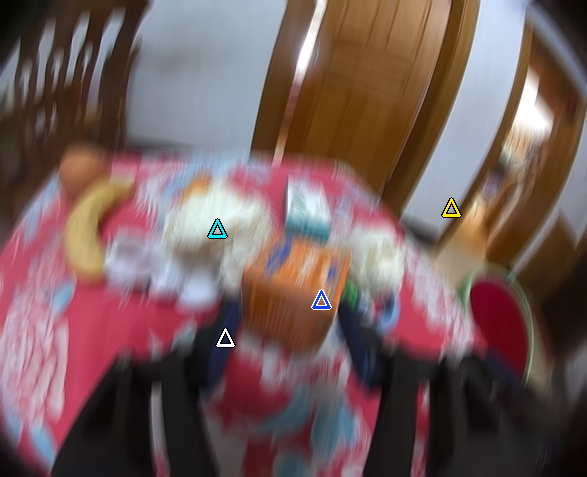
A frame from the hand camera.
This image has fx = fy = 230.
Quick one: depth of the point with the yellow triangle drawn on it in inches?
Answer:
About 46.2 inches
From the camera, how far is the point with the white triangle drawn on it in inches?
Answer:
About 3.5 inches
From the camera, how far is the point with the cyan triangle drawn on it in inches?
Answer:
About 4.2 inches
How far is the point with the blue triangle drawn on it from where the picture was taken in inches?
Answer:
About 3.7 inches
